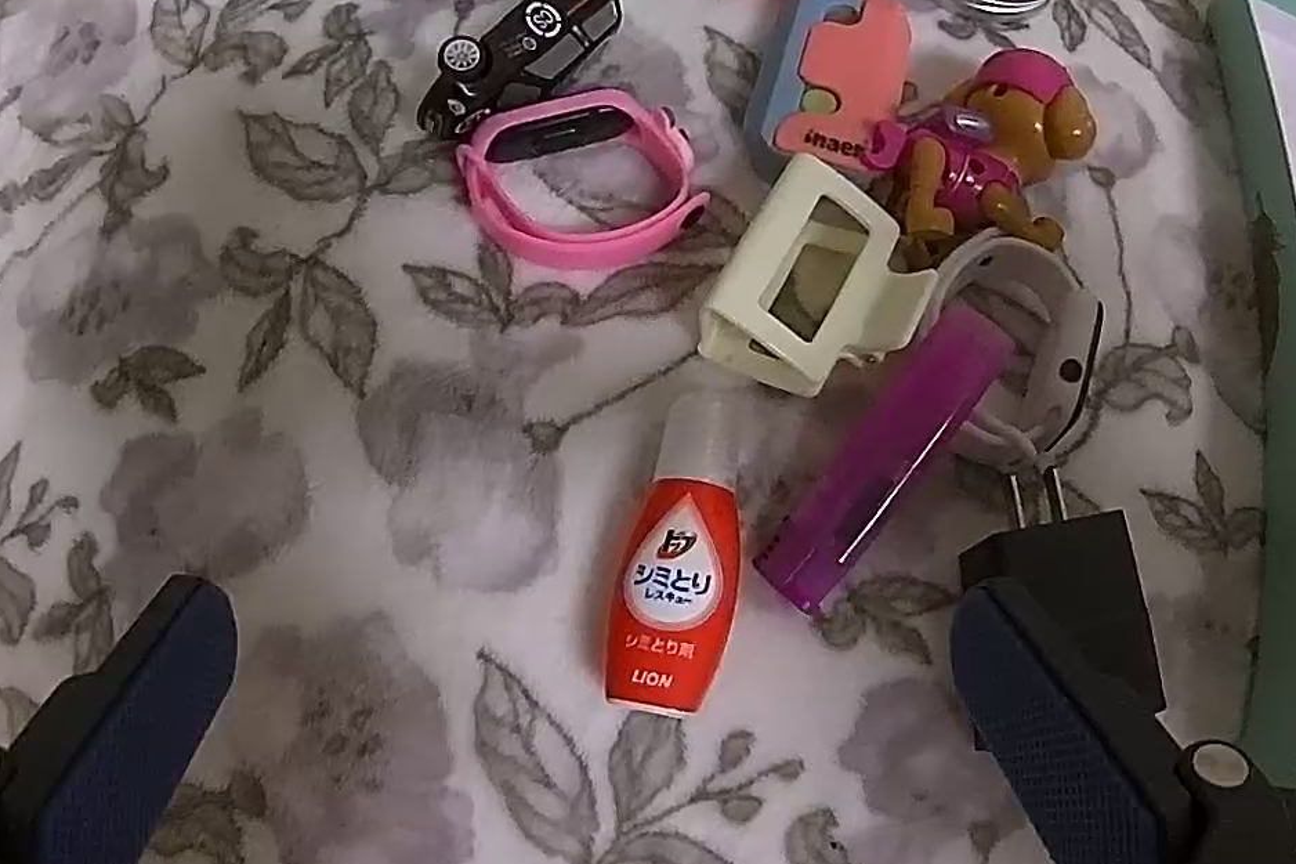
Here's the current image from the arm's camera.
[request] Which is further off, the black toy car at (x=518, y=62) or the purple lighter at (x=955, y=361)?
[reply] The black toy car
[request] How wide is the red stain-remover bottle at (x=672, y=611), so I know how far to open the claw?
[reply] 1.0 inches
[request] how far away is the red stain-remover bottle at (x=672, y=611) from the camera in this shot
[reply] 7.0 inches
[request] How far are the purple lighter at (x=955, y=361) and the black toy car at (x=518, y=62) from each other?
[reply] 5.5 inches
